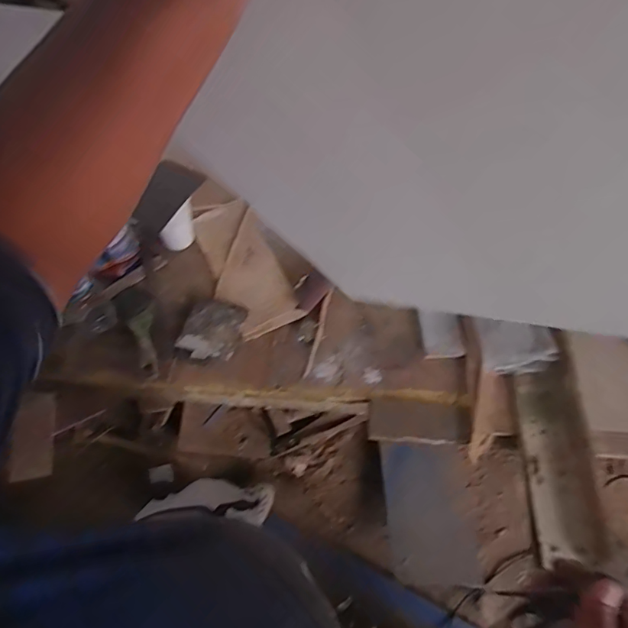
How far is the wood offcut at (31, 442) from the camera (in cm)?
128.5
